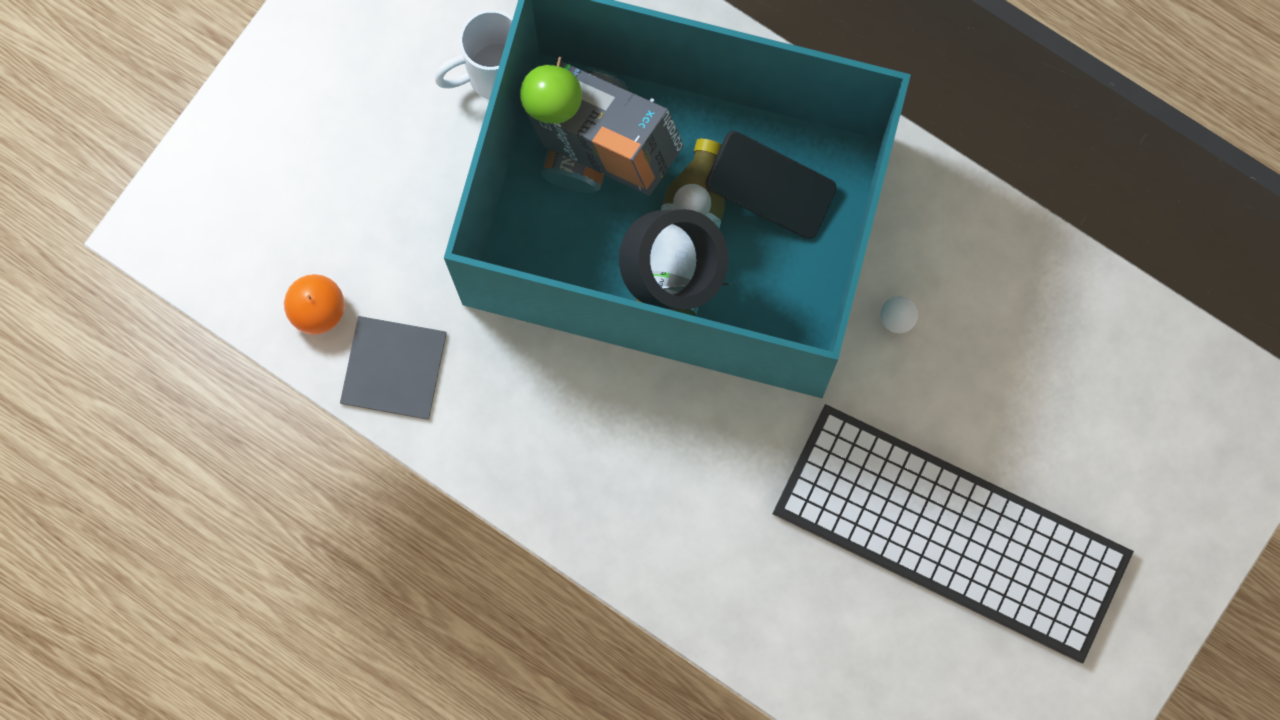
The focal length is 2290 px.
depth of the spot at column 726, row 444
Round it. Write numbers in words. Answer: Two hundred forty-three centimetres
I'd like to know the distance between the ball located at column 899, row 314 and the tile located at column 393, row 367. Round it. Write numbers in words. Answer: Fifty-four centimetres
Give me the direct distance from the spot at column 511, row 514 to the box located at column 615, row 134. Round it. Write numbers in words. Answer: Forty-two centimetres
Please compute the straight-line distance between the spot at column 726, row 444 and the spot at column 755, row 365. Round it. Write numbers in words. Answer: Eleven centimetres
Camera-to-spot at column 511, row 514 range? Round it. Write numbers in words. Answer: Two hundred forty-two centimetres
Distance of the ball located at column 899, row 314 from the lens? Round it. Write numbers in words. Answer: Two hundred forty-two centimetres
